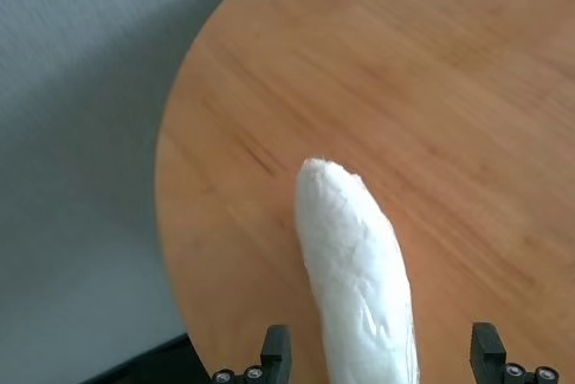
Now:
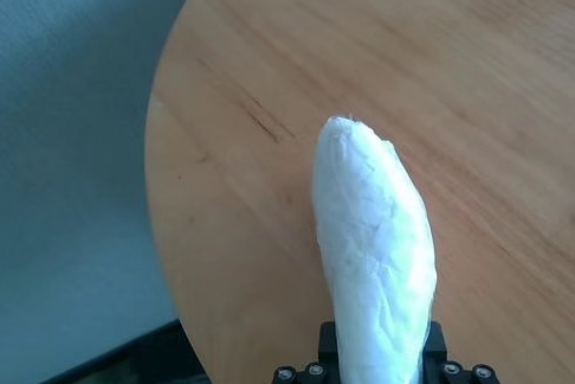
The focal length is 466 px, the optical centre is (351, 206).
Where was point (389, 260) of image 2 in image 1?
[367, 275]
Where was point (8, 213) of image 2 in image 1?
[18, 236]
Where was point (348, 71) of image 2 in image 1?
[334, 111]
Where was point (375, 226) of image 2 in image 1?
[352, 248]
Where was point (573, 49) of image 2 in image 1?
[531, 91]
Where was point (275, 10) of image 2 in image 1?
[270, 55]
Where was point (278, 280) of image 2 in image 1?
[273, 296]
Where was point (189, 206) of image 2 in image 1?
[195, 232]
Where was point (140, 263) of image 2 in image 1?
[140, 283]
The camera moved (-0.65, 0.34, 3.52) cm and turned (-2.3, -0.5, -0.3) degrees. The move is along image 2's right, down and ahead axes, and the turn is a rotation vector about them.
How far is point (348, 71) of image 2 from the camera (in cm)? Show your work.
Same point in image 1: (334, 111)
Lens distortion: small
With the camera's turn undone = (334, 111) rotated by (2.3, 0.5, 0.3) degrees = (338, 91)
Disparity in y = 91 − 71 = 20 px
Pixels from centre = 91 − 206 = -115 px
Depth = (focal length × move down − pixels from centre × move ahead) / disparity = (466 × 0.34 − (-115) × 3.52) / 20 = (158.44 − (-404.8)) / 20 = 563.24 / 20 = 28.2 cm
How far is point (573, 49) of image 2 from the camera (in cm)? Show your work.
Same point in image 1: (531, 91)
Lens distortion: small
With the camera's turn undone = (531, 91) rotated by (2.3, 0.5, 0.3) degrees = (538, 71)
Disparity in x = 538 − 573 = -35 px
Pixels from centre = 538 − 351 = 187 px
Depth = (focal length × move right − pixels from centre × move ahead) / disparity = (466 × (-0.65) − 187 × 3.52) / (-35) = (-302.9 − 658.24) / (-35) = -961.14 / (-35) = 27.5 cm
